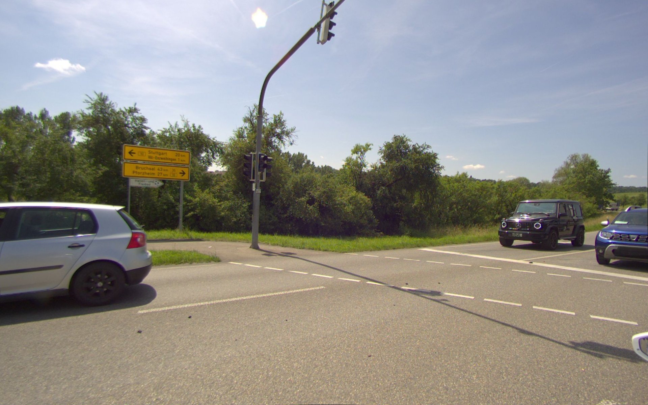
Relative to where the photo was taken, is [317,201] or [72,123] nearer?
[72,123]

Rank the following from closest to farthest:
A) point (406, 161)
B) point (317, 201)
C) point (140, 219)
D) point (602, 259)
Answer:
point (140, 219), point (602, 259), point (317, 201), point (406, 161)

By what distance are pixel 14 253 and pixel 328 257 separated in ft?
22.4

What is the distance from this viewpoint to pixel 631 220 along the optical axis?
10.0 meters

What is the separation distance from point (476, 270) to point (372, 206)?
18.1 metres

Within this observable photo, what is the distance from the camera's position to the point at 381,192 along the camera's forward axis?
26.1 metres

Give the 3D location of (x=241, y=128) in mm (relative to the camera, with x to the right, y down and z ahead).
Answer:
(-5452, -4685, 21191)

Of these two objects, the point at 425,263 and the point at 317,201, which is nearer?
the point at 425,263

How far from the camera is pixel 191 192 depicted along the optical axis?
16.8 meters

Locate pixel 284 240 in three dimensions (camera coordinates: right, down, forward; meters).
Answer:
(-1.62, 1.33, 12.86)

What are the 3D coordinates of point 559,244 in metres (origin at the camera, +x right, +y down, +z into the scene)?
(9.93, 1.61, 14.16)

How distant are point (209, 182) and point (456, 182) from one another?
69.5 feet

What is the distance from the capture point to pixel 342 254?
1021 centimetres

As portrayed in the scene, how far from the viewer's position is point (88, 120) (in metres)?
17.5

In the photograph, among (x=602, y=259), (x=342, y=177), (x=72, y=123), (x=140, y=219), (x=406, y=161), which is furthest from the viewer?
(x=342, y=177)

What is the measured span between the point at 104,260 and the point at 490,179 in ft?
129

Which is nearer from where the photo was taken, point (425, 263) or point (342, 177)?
point (425, 263)

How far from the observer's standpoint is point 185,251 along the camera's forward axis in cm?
562

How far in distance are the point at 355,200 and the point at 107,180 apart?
14.5 meters

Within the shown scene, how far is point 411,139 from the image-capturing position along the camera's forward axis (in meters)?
25.6

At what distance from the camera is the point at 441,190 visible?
3391 centimetres

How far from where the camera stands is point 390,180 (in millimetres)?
27024

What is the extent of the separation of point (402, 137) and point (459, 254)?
16.7 m
